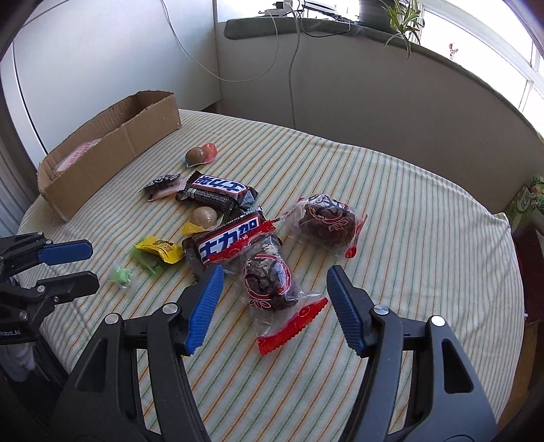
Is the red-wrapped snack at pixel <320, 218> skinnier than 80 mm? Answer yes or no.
Yes
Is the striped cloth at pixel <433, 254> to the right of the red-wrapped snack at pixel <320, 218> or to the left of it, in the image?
Right
